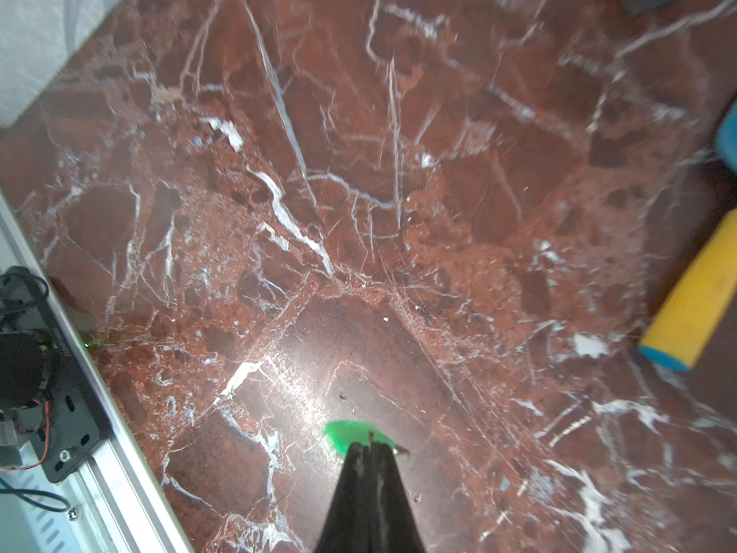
From the viewpoint of this shot, is the surface at (386, 115) under 5 in away?
Answer:
No.
Figure out whether the surface at (94, 312) or the surface at (347, 376) is nearer the camera.
Answer:
surface at (347, 376)
For this photo, is the surface at (160, 41) or the surface at (280, 187) closer to the camera?
Answer:
surface at (280, 187)
